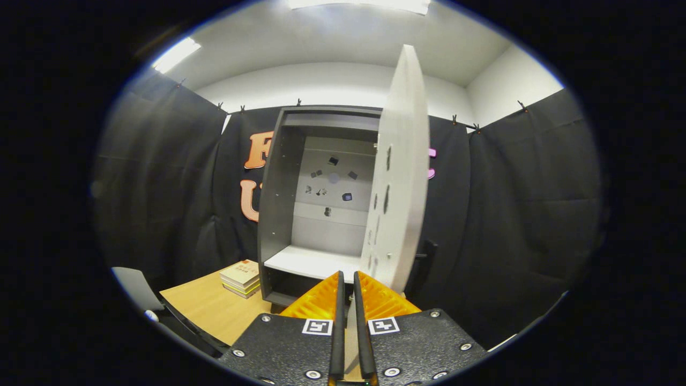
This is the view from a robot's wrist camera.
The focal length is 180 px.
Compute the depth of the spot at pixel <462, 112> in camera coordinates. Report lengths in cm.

around 128.3cm

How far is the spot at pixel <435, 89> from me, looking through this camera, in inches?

around 51.6in

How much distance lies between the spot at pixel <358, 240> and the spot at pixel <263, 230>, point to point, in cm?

around 43.1cm

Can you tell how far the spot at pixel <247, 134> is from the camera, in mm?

around 1092mm

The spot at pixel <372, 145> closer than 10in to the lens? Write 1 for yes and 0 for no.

0

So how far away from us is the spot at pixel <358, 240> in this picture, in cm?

around 79.7cm

